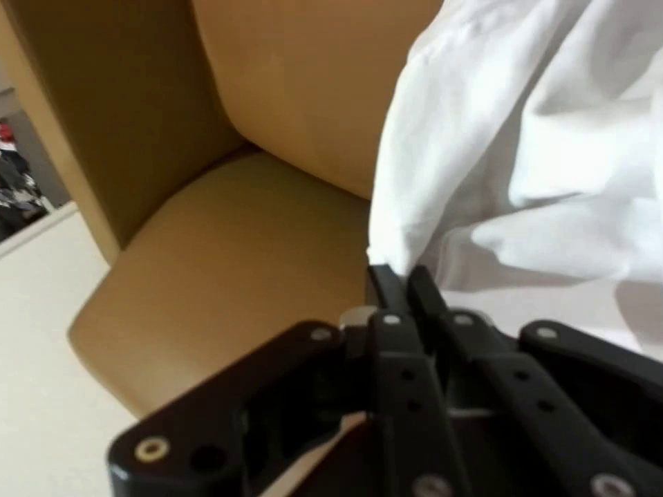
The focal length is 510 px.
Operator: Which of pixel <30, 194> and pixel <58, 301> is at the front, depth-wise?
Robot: Pixel <58, 301>.
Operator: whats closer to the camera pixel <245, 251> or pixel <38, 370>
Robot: Pixel <245, 251>.
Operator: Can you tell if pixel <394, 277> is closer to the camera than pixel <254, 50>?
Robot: Yep.
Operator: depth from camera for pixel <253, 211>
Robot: 32.4 inches.
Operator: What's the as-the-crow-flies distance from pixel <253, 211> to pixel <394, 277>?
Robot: 26.9 inches.
